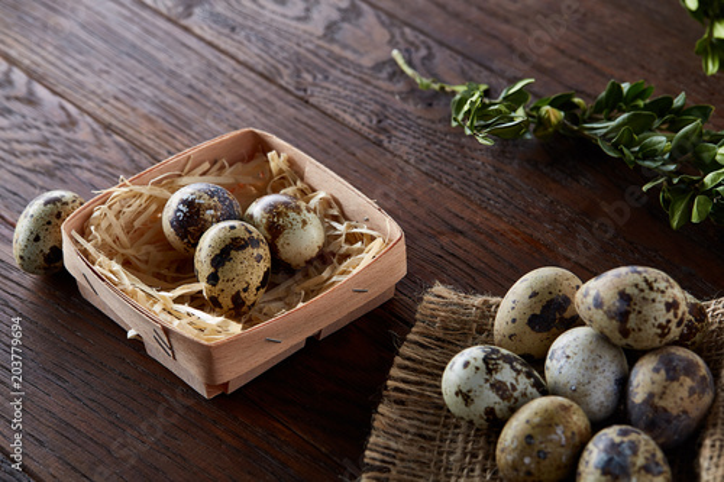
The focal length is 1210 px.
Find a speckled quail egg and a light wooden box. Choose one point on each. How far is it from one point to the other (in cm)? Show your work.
Speckled quail egg: at (633, 307), depth ≈ 36.4 cm
Light wooden box: at (265, 335), depth ≈ 38.9 cm
Offset across the image ≈ 11.3 cm
Depth offset = 38.9 − 36.4 = 2.5 cm
Straight-line distance = √(offset across the image² + depth offset²) = √(11.3² + 2.5²) = 11.6 cm
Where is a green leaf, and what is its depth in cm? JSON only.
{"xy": [632, 122], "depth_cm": 46.7}
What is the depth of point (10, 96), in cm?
53.9
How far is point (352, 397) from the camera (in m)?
0.404
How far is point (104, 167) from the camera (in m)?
0.500
